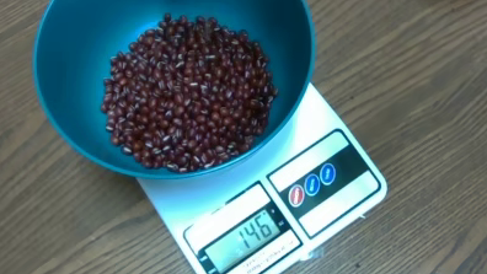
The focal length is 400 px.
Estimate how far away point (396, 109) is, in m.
0.330
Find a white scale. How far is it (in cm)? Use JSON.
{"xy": [251, 215], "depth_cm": 29.1}
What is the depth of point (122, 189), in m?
0.318
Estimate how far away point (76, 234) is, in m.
0.309
